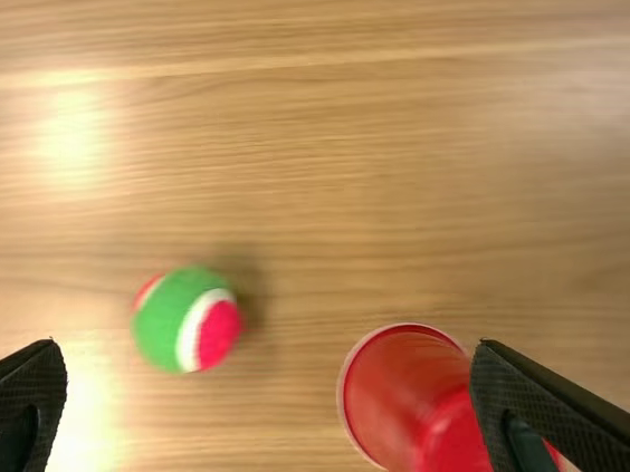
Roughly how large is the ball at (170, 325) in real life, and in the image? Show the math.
Actual size ≈ 6.4 cm
Endpoints: (134, 337), (236, 305)
Size in the image = √((236 − 134)² + (337 − 305)²) = 107 px
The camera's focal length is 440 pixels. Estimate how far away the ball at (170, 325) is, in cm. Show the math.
Distance = focal length × actual size / size in the image = 440 × 6.4 / 107 = 26.3 cm
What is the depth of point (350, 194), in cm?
31.8
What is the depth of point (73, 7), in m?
0.354
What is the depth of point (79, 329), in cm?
30.8
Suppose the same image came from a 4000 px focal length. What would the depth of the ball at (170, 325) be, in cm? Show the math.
Distance = focal length × actual size / size in the image = 4000 × 6.4 / 107 = 239.3 cm
